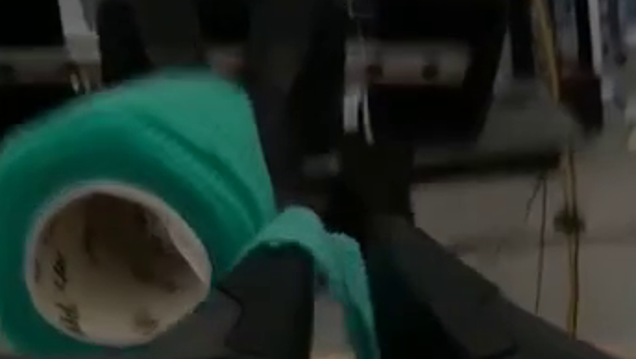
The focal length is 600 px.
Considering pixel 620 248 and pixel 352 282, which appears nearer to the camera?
pixel 352 282

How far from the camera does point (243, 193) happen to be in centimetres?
10.1

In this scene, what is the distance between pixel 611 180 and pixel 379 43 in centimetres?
331.9

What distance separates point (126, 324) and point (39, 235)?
0.075 ft

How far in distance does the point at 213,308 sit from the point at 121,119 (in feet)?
0.131

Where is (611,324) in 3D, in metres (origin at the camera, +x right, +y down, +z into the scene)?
(0.974, 0.482, 2.108)

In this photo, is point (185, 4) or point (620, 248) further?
point (620, 248)

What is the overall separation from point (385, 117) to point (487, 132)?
2.945 ft

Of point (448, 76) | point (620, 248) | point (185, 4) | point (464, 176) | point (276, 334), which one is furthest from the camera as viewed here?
point (620, 248)

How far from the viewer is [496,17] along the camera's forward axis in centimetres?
20.8

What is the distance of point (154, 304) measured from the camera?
110 mm

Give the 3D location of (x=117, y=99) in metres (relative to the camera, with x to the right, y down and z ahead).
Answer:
(-0.034, -0.013, 0.097)

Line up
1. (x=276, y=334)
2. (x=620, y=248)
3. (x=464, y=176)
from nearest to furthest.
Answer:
(x=276, y=334) < (x=464, y=176) < (x=620, y=248)

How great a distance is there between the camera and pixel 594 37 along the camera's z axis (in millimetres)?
4301

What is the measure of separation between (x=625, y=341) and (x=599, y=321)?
12.0 centimetres

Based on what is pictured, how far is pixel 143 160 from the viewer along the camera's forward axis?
0.304ft

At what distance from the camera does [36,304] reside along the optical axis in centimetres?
10.1

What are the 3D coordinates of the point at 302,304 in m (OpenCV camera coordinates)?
(-0.002, 0.015, 0.075)

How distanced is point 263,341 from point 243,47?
12.3 centimetres

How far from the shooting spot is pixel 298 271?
81 millimetres

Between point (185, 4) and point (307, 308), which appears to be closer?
point (307, 308)

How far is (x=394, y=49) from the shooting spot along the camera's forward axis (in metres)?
0.206

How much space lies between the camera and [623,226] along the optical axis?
2706 mm
